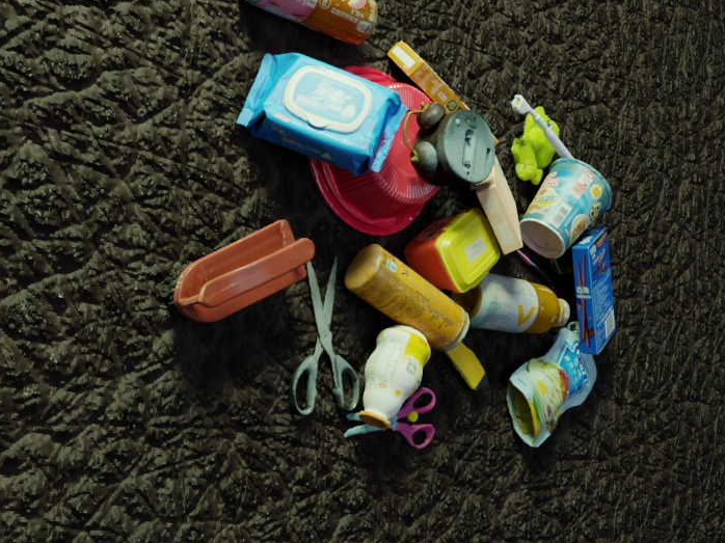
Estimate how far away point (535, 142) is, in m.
1.267
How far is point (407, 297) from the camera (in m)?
1.025
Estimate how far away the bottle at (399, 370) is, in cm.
103.3
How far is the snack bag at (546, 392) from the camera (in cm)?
127.3
